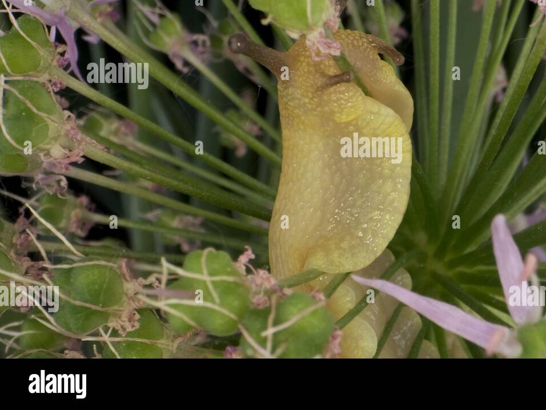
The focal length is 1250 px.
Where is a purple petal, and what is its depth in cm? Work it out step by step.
Position in the image: (443, 315)
Edges: (353, 275), (510, 353)
Size in the image = sqrt((510 - 353)^2 + (353 - 275)^2) = 175 px
Physical size ≈ 1.2 cm
Distance = focal length * physical size / size in the image = 1250 * 1.2 / 175 = 8.6 cm
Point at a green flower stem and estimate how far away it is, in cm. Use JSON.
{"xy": [508, 109], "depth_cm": 10.1}
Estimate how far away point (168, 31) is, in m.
0.126
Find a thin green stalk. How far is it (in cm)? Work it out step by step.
Position in the image: (158, 130)
Edges: (49, 72), (274, 196)
Size in the image = sqrt((274 - 49)^2 + (196 - 72)^2) = 257 px
Physical size ≈ 2.1 cm
Distance = focal length * physical size / size in the image = 1250 * 2.1 / 257 = 10.2 cm
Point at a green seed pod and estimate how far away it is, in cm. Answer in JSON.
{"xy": [294, 334], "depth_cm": 8.7}
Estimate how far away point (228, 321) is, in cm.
8.8
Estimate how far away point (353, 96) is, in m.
0.097
